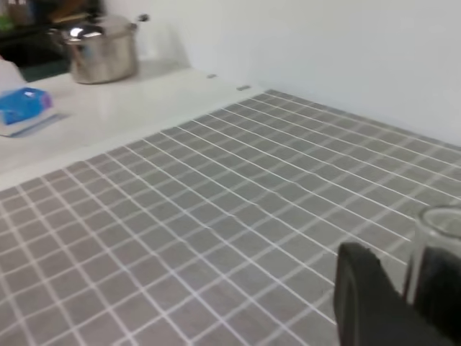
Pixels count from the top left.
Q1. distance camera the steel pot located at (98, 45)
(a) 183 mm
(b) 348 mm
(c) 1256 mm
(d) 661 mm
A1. (c) 1256 mm

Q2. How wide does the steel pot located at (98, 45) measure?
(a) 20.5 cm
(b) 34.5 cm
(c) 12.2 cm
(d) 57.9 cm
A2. (a) 20.5 cm

